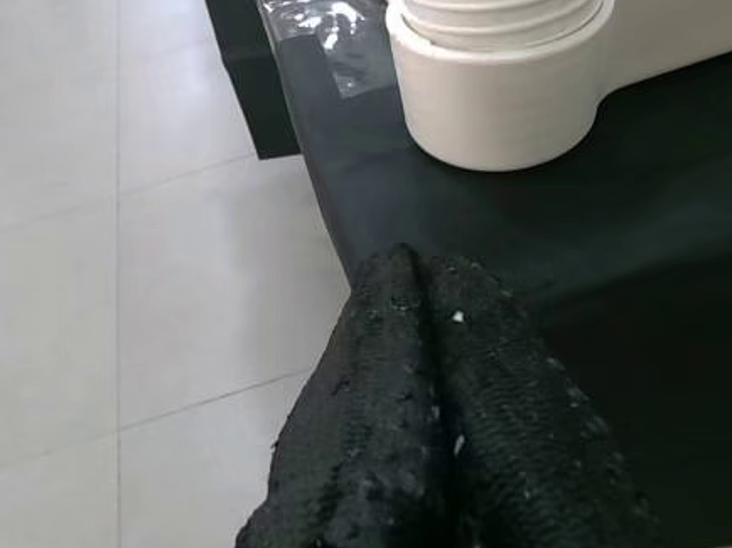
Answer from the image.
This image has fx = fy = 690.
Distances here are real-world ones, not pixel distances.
The spot at <358, 147> to the spot at <522, 63>, how far? Answer in a sentence. I'd say 7.5 cm.
The spot at <365, 324> to the spot at <495, 230>, how far? Answer in a sentence. I'd say 14.0 cm.
The spot at <265, 5> to the spot at <692, 258>, how far? Answer in a sentence. I'd say 24.5 cm.
Is the spot at <651, 145> further back in the scene than the spot at <265, 5>? (Y/N) N
Compute the depth of the spot at <365, 324> in camera coordinates. Tell me briefly. 7.5 cm, roughly.
From where the camera sits, does the spot at <692, 258> lie nearer than the spot at <358, 147>? (Y/N) Y
For this image, determine the depth of the spot at <495, 230>. Answer in a sentence. I'd estimate 20.8 cm.
